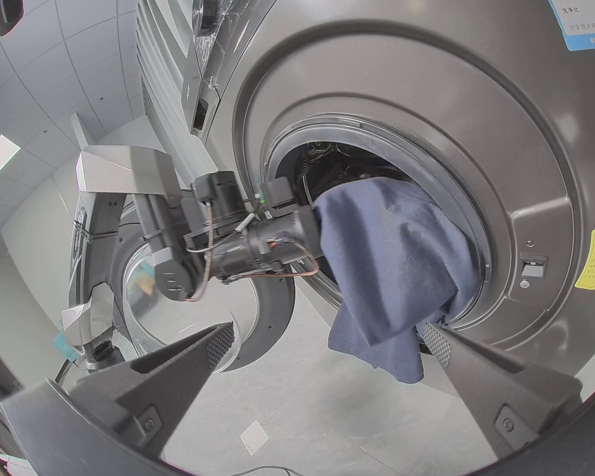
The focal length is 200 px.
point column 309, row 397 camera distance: 0.554 m
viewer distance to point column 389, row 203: 0.151 m
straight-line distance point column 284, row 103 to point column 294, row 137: 0.036 m
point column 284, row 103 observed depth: 0.178 m
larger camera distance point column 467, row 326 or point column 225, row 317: point column 225, row 317
